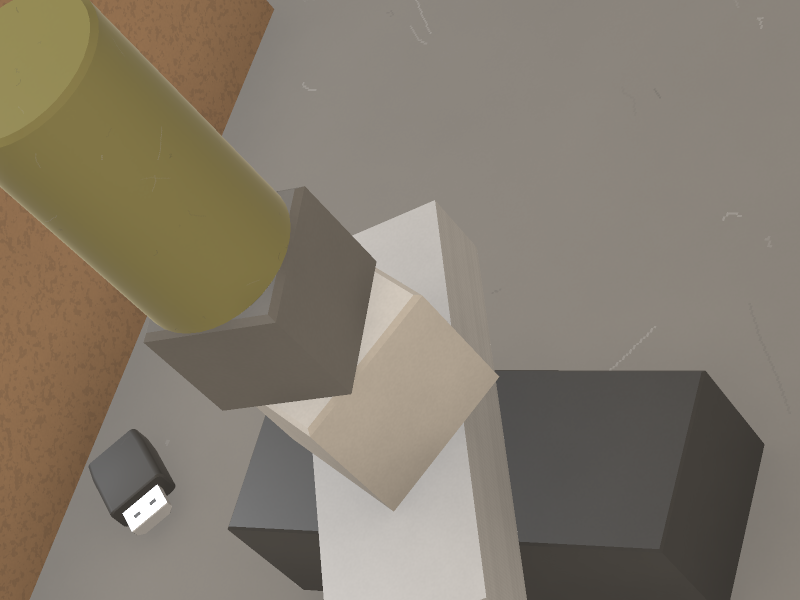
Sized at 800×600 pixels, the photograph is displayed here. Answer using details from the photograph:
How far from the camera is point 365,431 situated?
51.8cm

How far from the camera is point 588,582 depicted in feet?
1.820

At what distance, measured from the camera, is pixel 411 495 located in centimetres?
53.7

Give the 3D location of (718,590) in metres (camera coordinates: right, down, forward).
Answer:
(0.080, 0.073, 0.548)

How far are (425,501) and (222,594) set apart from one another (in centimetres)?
12.6

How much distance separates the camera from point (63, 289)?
2.248ft

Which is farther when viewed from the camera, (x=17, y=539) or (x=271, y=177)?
(x=271, y=177)

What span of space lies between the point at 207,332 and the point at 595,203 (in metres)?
0.190

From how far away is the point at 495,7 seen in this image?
2.332ft

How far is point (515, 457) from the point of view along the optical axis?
55.9 cm

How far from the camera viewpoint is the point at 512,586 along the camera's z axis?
0.529 metres

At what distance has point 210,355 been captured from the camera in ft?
1.635

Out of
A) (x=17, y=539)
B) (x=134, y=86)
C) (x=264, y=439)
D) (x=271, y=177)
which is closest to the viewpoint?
(x=134, y=86)

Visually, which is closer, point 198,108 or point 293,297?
point 293,297

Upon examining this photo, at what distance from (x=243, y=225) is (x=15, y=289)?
0.212 m

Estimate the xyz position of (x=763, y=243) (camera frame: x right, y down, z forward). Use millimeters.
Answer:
(101, -16, 608)

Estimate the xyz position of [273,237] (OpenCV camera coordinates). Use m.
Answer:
(-0.028, -0.014, 0.482)

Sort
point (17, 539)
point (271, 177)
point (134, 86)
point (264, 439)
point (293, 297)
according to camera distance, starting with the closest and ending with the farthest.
point (134, 86)
point (293, 297)
point (264, 439)
point (17, 539)
point (271, 177)

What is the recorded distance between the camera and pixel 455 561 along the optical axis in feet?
1.707

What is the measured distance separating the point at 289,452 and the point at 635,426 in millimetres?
104

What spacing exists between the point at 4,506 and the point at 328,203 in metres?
0.140

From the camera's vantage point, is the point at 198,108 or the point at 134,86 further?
the point at 198,108
